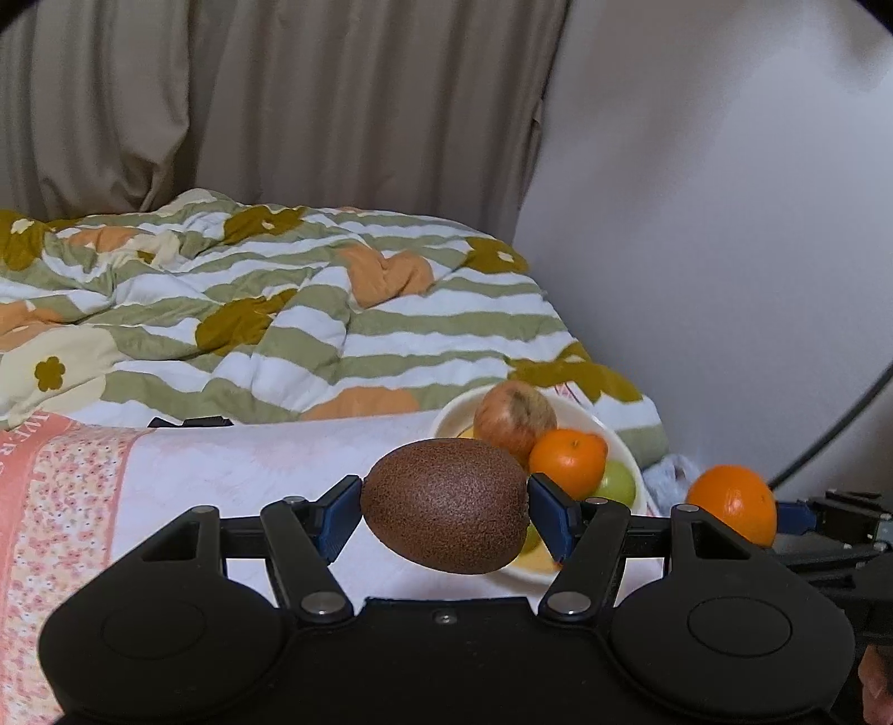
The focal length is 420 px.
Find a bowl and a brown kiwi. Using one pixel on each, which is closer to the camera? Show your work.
Bowl: at (451, 416), depth ≈ 36.1 cm
Brown kiwi: at (445, 502), depth ≈ 13.4 cm
Depths: 13.4 < 36.1
Answer: brown kiwi
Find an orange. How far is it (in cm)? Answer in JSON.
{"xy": [733, 494], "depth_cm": 16.4}
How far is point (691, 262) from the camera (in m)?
0.728
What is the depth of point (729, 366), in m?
0.673
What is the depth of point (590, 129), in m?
0.928
